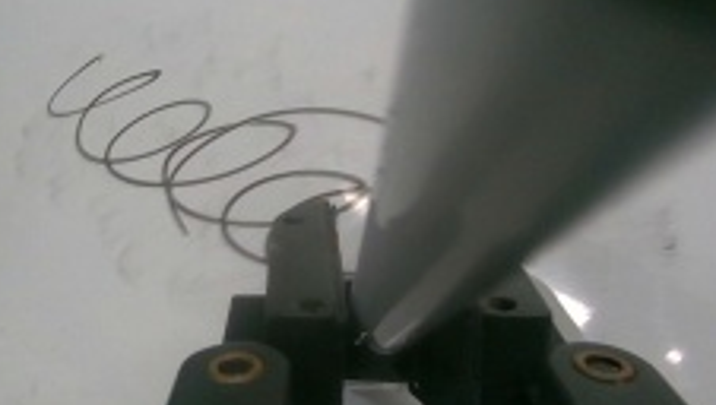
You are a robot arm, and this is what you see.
**Check if the surface at (277,143) is closer to camera than the surface at (121,61).
[A] No
[B] Yes**
[B] Yes

**Estimate the depth separation of the surface at (191,305) relative to the surface at (578,381).
[A] 23.5 centimeters
[B] 7.2 centimeters
[C] 42.4 centimeters
[D] 13.0 centimeters**
[B] 7.2 centimeters

**So how far away from us is the surface at (261,147) in this picture?
[A] 25.1 centimeters
[B] 14.7 centimeters
[C] 8.6 centimeters**
[B] 14.7 centimeters

**How far back from the lens is the surface at (331,166)?
[A] 6.4 centimeters
[B] 13.8 centimeters**
[B] 13.8 centimeters

**Please report the distance between the lens and the surface at (169,292).
[A] 14.5 centimeters
[B] 30.9 centimeters
[C] 6.8 centimeters**
[A] 14.5 centimeters

**From the surface at (578,381), how far is the surface at (277,143)?
[A] 4.6 centimeters
[B] 9.1 centimeters**
[B] 9.1 centimeters

**Find the real distance, not the image one, between the surface at (261,147) and the surface at (331,166).**
1.9 centimeters

